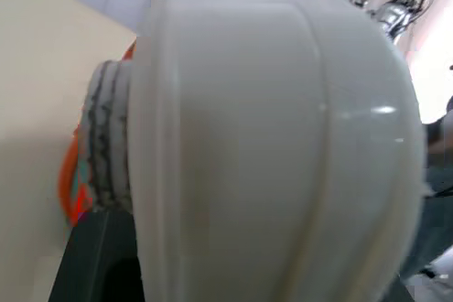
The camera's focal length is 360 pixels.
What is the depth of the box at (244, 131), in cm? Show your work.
True size ≈ 5.3 cm
Opposite edges: (128, 131), (422, 131)
Size in the image = 422 - 128 = 294 px
Distance = focal length * true size / size in the image = 360 * 5.3 / 294 = 6.5 cm
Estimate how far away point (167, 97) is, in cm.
6.1
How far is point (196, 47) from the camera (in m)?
0.06
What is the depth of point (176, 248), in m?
0.06
